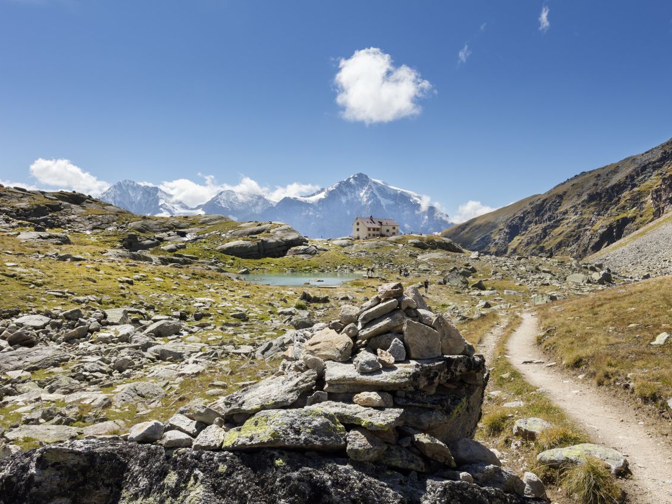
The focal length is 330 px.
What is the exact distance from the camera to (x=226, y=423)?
10.1 meters

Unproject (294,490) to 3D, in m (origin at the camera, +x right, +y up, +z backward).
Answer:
(-0.98, -5.69, -7.93)

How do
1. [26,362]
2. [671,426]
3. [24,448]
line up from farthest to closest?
[26,362] → [671,426] → [24,448]

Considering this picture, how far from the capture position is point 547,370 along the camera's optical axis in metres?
23.5

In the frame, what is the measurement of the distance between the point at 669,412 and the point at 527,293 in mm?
53145

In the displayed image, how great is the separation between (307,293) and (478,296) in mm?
32706

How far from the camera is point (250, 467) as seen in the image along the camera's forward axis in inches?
335

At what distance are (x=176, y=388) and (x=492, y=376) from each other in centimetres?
2076

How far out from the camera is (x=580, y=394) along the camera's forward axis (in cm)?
1873

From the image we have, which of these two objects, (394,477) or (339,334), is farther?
(339,334)

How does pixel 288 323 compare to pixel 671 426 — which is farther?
pixel 288 323

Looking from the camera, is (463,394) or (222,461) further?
(463,394)

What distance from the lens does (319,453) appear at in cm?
887

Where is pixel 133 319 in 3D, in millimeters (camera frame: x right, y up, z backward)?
(-16809, -5703, -27901)

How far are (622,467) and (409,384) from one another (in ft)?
27.4

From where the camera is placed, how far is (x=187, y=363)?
20.5 meters

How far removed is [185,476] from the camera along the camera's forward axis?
8663 mm

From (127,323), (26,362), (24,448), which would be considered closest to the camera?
(24,448)

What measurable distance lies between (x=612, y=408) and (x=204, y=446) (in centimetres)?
1908

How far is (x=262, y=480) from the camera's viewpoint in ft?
27.1

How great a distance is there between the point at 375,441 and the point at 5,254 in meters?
47.6

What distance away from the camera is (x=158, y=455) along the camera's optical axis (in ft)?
30.3

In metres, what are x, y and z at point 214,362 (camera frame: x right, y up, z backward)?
(-7.66, -7.04, -21.20)
